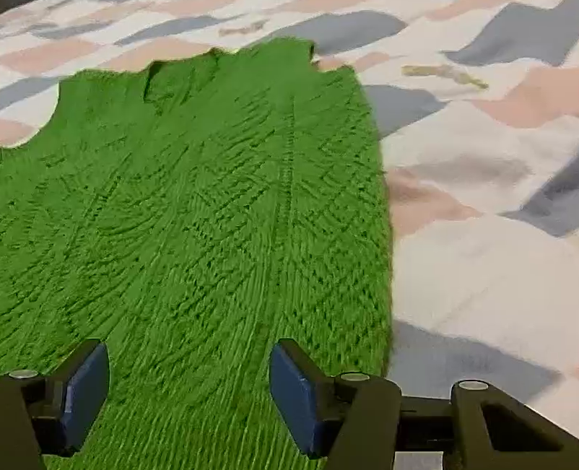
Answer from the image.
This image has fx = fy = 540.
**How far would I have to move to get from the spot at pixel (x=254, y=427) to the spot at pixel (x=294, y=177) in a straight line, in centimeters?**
Close to 18.0 centimeters.

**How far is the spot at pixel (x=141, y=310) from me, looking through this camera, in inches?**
11.1 inches from the camera.

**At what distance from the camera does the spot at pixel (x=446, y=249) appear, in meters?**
Depth: 0.294 meters.

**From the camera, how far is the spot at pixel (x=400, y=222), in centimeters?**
Roughly 31.8 centimeters from the viewpoint.

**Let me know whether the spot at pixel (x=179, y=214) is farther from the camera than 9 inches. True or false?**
true

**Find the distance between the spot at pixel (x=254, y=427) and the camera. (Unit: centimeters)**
Roughly 21.8 centimeters.

